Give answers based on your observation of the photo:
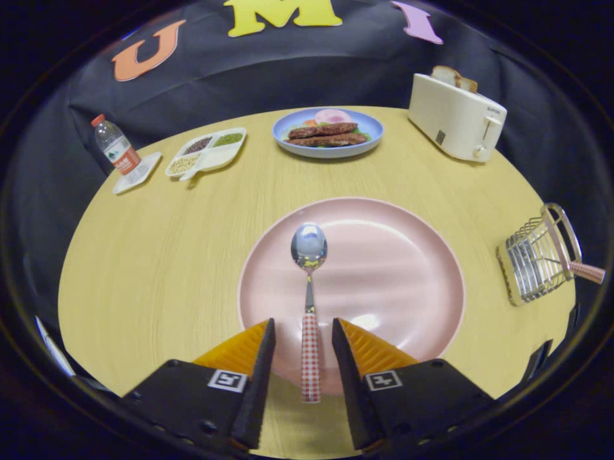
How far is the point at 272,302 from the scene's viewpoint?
17.2 cm

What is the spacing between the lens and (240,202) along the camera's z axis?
0.865 ft

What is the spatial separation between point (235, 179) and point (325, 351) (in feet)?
0.94

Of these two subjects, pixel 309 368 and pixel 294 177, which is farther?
pixel 294 177

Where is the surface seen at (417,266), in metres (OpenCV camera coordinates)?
(0.110, 0.041, 0.181)

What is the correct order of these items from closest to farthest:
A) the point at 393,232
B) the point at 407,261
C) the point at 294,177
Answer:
the point at 407,261 → the point at 393,232 → the point at 294,177

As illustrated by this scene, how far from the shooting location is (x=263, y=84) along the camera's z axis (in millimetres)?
444

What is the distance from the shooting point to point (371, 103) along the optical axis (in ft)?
1.72

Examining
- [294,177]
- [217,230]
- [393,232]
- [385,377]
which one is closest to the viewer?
[385,377]

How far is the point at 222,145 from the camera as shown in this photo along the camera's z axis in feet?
1.13

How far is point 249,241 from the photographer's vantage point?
0.22 meters

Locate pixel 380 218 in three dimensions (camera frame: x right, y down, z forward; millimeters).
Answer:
(79, -15, 213)

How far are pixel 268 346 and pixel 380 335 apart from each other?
9.6 cm

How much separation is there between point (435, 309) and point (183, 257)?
27.9cm

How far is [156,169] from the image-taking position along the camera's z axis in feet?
1.21

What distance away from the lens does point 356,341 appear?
10.4 cm

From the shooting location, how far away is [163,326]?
160mm

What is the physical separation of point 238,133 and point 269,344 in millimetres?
432

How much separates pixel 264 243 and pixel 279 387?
0.514ft

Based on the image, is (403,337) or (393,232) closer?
(403,337)

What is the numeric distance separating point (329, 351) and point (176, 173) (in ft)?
1.26

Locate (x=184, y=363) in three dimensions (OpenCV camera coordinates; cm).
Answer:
(-5.7, 7.0, 6.1)

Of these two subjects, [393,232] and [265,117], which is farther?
[265,117]
